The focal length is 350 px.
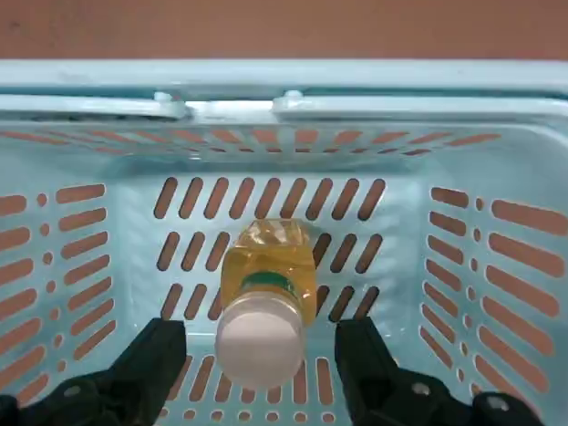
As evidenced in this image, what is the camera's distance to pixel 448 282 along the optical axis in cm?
24.9

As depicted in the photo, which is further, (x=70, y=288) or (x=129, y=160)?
(x=129, y=160)

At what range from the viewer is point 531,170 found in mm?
161

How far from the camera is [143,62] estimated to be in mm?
115

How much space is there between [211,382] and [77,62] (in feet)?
0.785

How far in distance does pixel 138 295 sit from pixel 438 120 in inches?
11.37

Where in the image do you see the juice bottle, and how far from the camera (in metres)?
(273, 261), 0.203 metres

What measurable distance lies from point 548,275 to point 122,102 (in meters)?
0.194

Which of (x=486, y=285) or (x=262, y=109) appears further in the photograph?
(x=486, y=285)

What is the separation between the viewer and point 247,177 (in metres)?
0.298

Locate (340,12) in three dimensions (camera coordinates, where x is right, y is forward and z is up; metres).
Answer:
(0.044, 0.276, 0.158)

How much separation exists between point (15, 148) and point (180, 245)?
0.486 ft

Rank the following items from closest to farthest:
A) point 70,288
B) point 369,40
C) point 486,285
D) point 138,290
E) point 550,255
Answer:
point 550,255 → point 486,285 → point 70,288 → point 369,40 → point 138,290

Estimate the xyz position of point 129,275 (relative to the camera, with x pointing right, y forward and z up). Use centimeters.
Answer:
(-13.8, 31.3, -5.5)

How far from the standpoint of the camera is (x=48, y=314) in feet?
0.749

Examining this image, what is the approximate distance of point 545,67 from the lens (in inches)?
4.34

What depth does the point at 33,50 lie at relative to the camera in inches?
11.29

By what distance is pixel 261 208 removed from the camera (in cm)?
30.2
